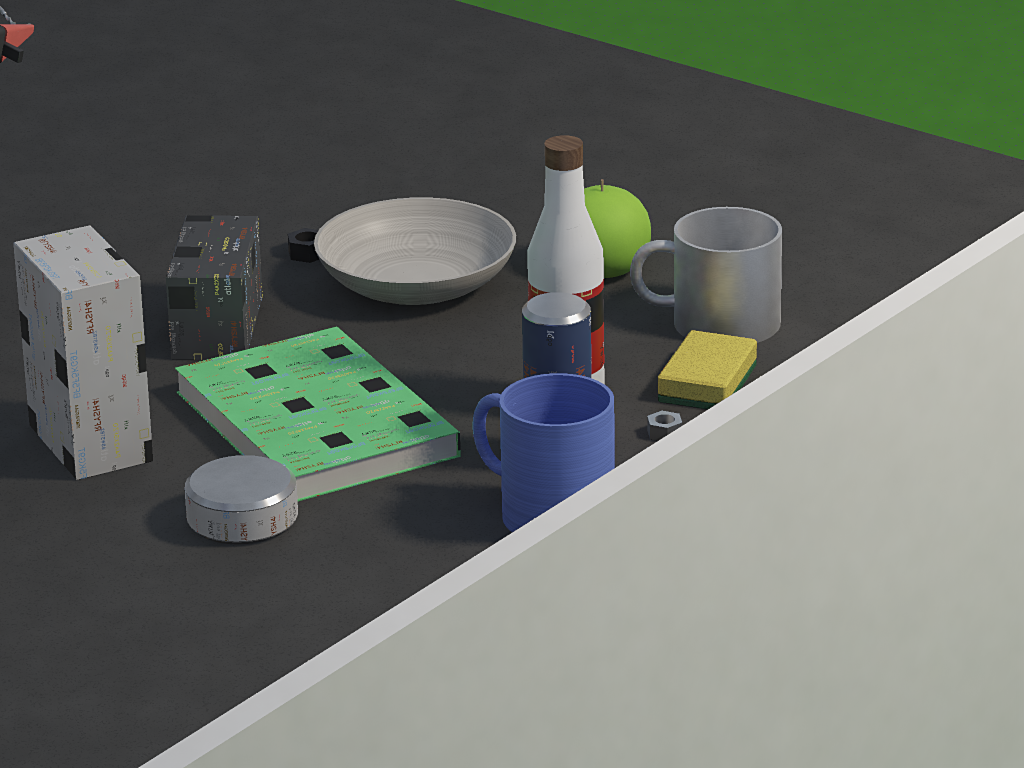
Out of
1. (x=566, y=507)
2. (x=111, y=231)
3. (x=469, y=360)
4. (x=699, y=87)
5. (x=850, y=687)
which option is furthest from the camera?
(x=699, y=87)

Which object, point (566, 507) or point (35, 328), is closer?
point (566, 507)

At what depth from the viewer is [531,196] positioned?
11.107ft

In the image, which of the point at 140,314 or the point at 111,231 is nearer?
the point at 140,314

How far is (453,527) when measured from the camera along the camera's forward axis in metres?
2.847

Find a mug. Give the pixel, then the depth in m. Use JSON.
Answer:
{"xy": [547, 441], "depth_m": 2.783}

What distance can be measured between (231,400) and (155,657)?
0.357 metres

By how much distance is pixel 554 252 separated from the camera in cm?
293.1

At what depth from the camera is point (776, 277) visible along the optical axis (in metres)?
3.106

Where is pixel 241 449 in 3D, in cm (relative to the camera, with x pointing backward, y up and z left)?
(-295.9, -5.2, 21.4)

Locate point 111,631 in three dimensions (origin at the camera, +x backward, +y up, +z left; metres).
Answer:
(-2.721, -0.180, 0.291)

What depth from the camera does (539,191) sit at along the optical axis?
133.65 inches

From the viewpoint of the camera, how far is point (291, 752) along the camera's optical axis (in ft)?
7.113

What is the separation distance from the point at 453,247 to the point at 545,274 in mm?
338

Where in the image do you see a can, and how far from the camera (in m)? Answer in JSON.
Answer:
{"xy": [241, 499], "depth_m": 2.821}

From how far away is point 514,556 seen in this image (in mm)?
2294

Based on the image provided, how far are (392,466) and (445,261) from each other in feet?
1.239

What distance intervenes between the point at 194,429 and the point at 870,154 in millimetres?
782

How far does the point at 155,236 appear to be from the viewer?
332.5 centimetres
